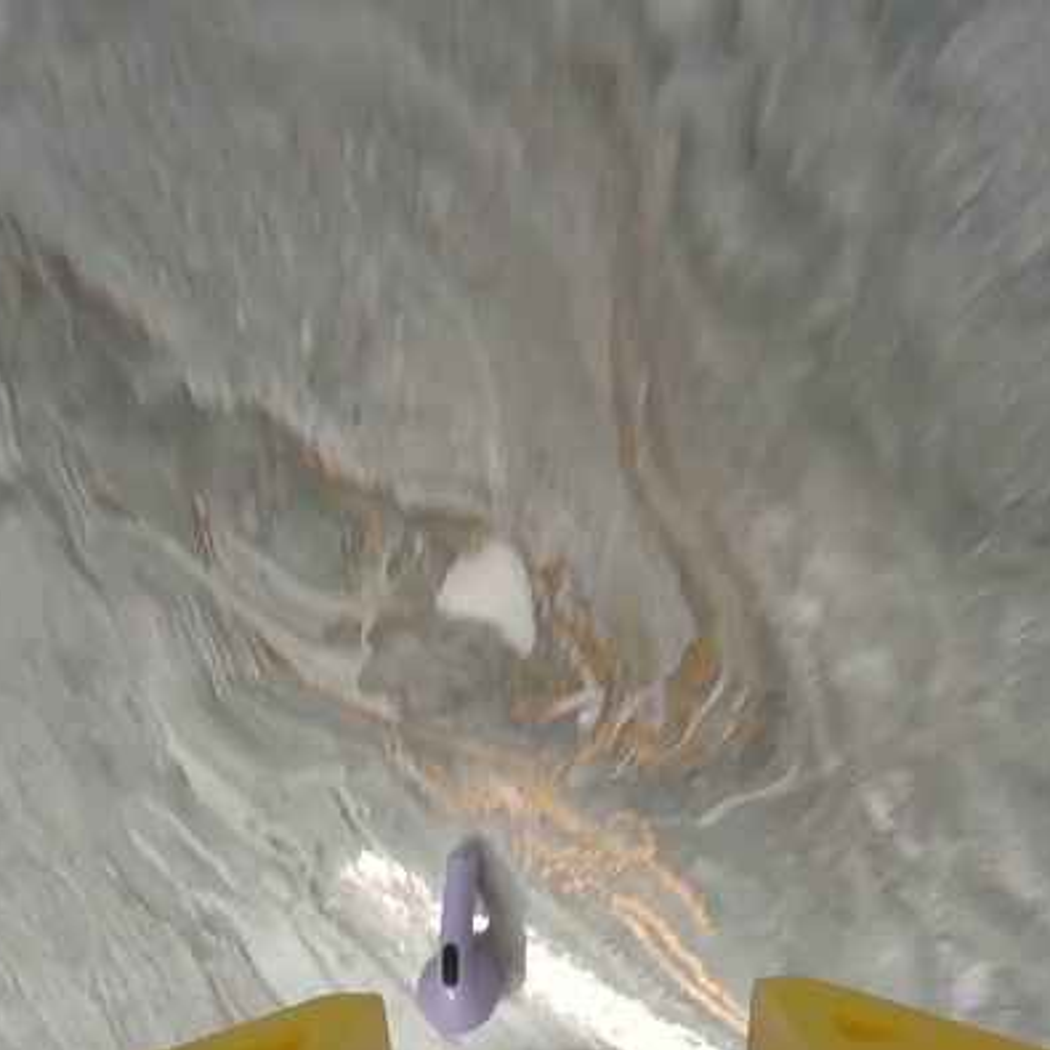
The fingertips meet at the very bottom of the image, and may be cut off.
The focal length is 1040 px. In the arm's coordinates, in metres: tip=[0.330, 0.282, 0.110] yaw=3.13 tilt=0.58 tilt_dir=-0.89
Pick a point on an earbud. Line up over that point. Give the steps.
Earbud: pixel (461, 984)
Going straight down, the gripper lands at: (772, 842)
Offset right in the image ≈ -0.054 m
Offset up in the image ≈ -0.027 m
Image right, in the arm's axes = (cos(yaw), sin(yaw)) = (cos(3.13), sin(3.13)) = (-1.000, 0.012)
Image up, in the arm's axes = (-sin(yaw), cos(yaw)) = (-0.012, -1.000)
Move = offset right × image right + offset up × image up = -0.054 × (-1.000, 0.012) + (-0.027) × (-0.012, -1.000) = (0.054, 0.026) m
Goal = tip + move = (0.330, 0.282) + (0.054, 0.026) = (0.384, 0.308) m
Distance to move = √(0.054² + 0.026²) = 0.060 m
Lined up already (within 0.02 m)? 0.060 ≥ 0.02, so no
